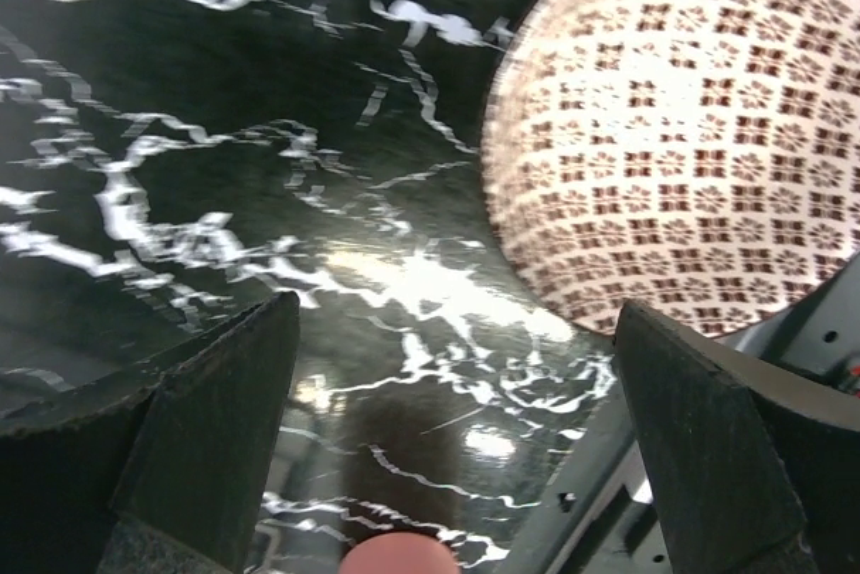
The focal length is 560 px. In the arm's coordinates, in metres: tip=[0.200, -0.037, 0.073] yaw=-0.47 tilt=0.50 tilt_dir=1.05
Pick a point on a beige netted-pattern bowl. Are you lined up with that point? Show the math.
Beige netted-pattern bowl: pixel (694, 139)
Going straight down, the gripper lands at: (449, 229)
Error right in the image ≈ 0.083 m
Error up in the image ≈ 0.037 m
Image right, in the arm's axes = (cos(yaw), sin(yaw)) = (cos(-0.47), sin(-0.47)) = (0.892, -0.453)
Image up, in the arm's axes = (-sin(yaw), cos(yaw)) = (0.453, 0.892)
Move = error right · image right + error up · image up = 0.083 · (0.892, -0.453) + 0.037 · (0.453, 0.892) = (0.091, -0.005) m
Goal = tip + move = (0.200, -0.037) + (0.091, -0.005) = (0.291, -0.042) m
Distance to move = √(0.091² + (-0.005)²) = 0.091 m
Lined up (within 0.02 m)? 0.091 ≥ 0.02, so no
